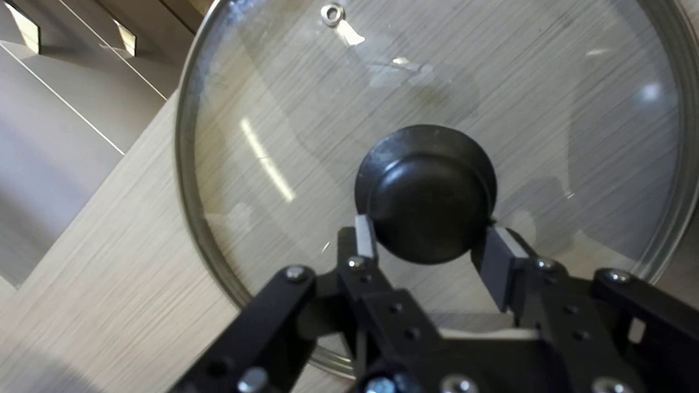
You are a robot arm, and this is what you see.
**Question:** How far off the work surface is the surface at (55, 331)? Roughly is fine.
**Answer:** 0 cm

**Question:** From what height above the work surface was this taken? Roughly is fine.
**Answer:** 20 cm

